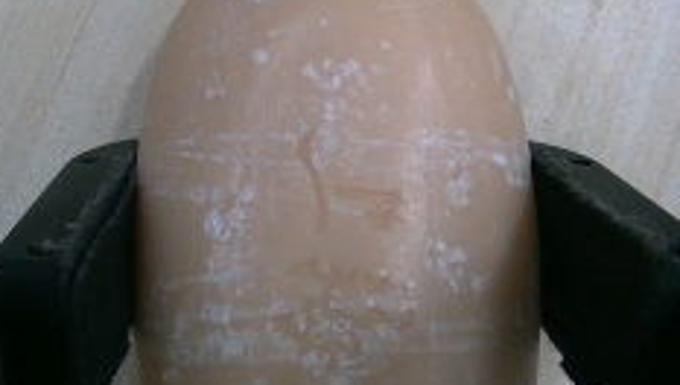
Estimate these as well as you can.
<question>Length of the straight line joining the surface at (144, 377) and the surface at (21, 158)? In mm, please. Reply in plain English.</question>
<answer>The surface at (144, 377) and the surface at (21, 158) are 50 millimeters apart.</answer>
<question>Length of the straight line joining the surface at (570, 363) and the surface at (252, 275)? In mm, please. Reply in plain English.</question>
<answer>The surface at (570, 363) and the surface at (252, 275) are 43 millimeters apart.</answer>
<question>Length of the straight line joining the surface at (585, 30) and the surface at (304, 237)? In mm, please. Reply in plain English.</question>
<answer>The surface at (585, 30) and the surface at (304, 237) are 73 millimeters apart.</answer>
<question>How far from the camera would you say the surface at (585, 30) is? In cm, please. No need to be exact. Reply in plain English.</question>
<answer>The surface at (585, 30) lies at roughly 12 centimeters from the camera.</answer>
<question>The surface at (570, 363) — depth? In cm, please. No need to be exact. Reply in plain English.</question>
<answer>The surface at (570, 363) lies at roughly 9 centimeters from the camera.</answer>
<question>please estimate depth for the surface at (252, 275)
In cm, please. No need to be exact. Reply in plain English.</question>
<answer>The surface at (252, 275) is at a depth of 7 centimeters.</answer>
